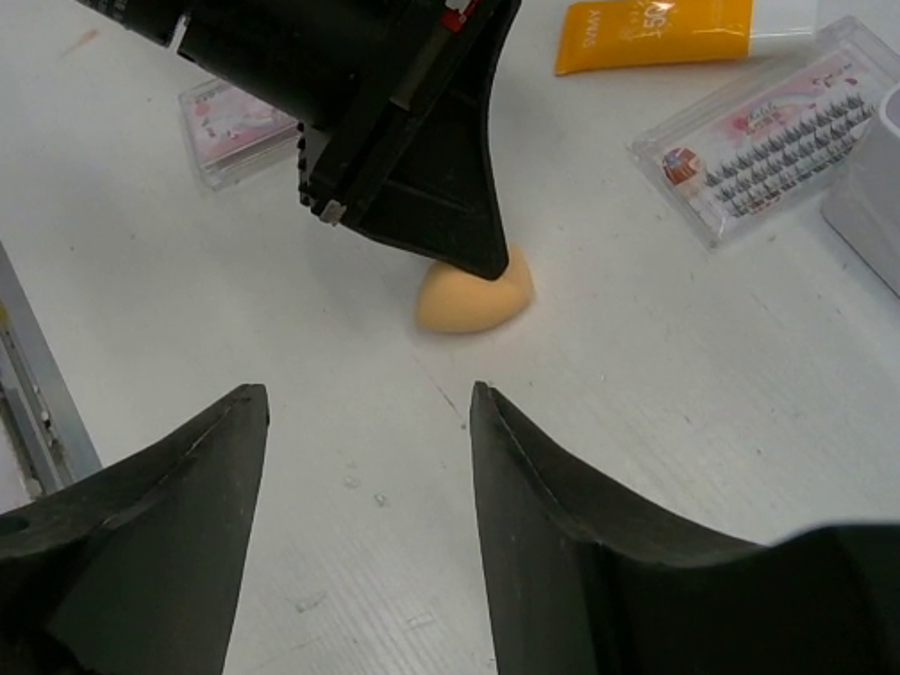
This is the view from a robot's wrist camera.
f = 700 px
1. If a tool sweeps the orange white-capped tube leftward in the camera image, does the orange white-capped tube get closer to the tan egg-shaped sponge? Format: JSON
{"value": "yes"}
2. Suppose two copies of the orange white-capped tube slid sideways at the same speed in opposite directions. Which way, left or right, is the one that exits the photo first going? Format: JSON
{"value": "right"}
3. Suppose a fan blew on the white box at <899, 204> from the side that faces away from the centre of the picture. Which way would it get pushed, left or right? Format: JSON
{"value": "left"}
